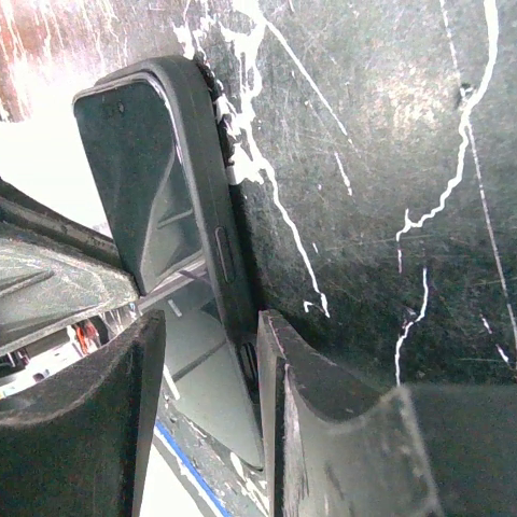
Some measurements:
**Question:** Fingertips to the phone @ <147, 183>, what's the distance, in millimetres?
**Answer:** ~48 mm

